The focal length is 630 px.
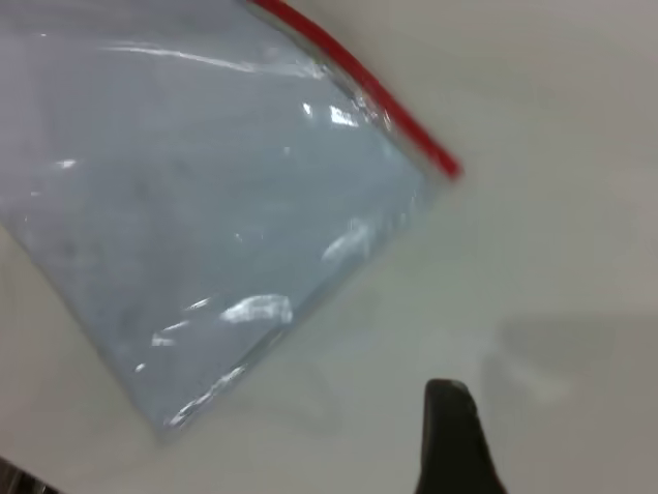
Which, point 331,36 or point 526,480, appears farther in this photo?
point 331,36

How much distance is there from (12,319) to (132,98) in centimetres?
16.6

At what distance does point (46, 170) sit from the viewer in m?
0.426

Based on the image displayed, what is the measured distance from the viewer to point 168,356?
1.274ft

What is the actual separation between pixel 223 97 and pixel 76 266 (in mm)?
146

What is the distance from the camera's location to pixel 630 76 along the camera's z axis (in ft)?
1.168

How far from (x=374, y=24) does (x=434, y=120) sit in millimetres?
73

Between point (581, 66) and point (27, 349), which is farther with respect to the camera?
point (27, 349)

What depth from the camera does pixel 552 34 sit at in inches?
14.51

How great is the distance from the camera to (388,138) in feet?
1.245

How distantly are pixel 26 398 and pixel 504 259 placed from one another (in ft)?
1.018

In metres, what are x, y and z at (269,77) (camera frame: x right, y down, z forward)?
(-0.038, -0.108, 0.402)

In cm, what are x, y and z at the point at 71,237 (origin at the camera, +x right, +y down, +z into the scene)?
(-16.9, -0.6, 41.5)

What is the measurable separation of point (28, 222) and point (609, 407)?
0.373 m

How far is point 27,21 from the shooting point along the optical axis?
447mm

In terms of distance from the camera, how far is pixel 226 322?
15.10 inches

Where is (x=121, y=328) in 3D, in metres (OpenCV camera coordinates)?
(-0.131, 0.052, 0.398)

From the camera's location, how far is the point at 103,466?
38.7 centimetres

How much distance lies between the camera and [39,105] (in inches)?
17.11

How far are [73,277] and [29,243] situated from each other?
0.041 m

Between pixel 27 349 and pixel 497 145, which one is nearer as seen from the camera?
pixel 497 145
